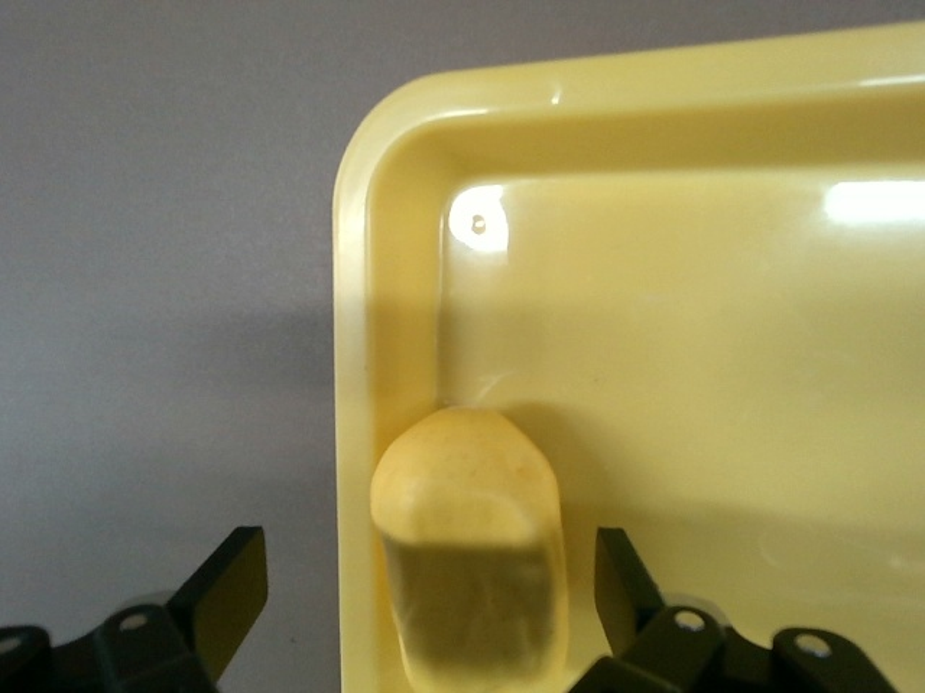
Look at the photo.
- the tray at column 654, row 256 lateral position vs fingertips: 6.8 cm to the right
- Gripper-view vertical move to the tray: Up
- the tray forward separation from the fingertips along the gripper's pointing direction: 1.5 cm
